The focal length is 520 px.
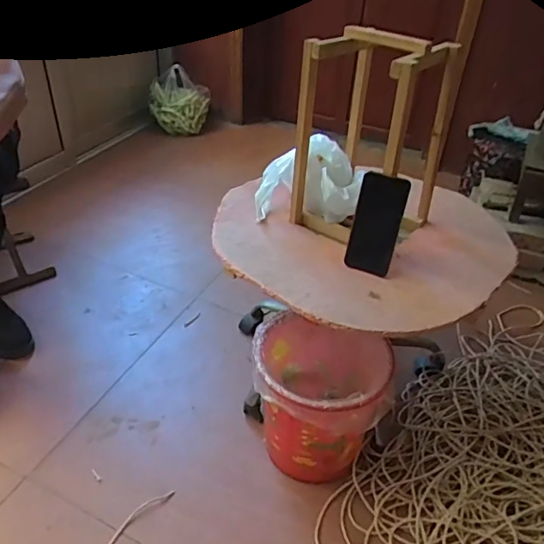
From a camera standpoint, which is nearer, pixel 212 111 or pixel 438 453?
pixel 438 453

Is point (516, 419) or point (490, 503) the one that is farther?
point (516, 419)

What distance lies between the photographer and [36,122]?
1688 mm

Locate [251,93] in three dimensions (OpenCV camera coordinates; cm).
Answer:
(-8.3, -72.9, 211.9)

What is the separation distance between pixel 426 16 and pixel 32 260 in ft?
4.729

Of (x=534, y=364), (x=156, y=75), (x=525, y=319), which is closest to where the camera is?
(x=534, y=364)

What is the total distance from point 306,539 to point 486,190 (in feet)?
3.669

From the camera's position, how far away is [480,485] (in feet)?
3.118

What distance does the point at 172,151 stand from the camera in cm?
214.1

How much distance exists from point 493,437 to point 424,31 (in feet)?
4.331

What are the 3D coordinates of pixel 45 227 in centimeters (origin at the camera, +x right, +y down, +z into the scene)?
(-71.9, -14.0, 164.5)

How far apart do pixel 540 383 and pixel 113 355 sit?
959 millimetres

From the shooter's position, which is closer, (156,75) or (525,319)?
(525,319)

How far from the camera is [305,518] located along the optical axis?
3.031 feet

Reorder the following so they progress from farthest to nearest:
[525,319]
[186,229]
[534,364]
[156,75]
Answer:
1. [156,75]
2. [186,229]
3. [525,319]
4. [534,364]

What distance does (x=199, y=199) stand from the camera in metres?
1.803

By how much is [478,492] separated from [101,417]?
2.490 feet

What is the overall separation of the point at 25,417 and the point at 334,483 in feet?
2.125

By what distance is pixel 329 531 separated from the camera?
2.997 ft

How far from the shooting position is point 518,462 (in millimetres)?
985

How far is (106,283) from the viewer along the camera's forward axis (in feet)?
4.605

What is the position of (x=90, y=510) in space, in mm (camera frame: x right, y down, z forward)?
(-324, 427, 925)

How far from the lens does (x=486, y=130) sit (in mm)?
1599
